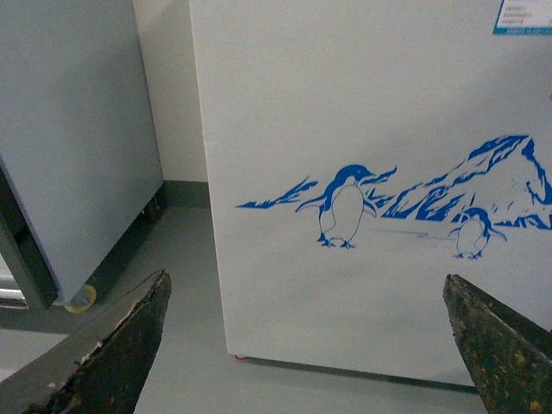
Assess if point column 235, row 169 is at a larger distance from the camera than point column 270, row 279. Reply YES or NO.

NO

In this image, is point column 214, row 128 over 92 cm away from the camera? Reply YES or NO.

NO

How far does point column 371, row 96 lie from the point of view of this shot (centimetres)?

approx. 36.2 cm

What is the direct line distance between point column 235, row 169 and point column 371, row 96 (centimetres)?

approx. 17.8 cm

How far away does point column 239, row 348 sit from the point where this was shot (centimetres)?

approx. 61.8 cm

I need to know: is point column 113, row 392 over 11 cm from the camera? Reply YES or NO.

NO

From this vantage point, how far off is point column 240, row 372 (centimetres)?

approx. 62.8 cm

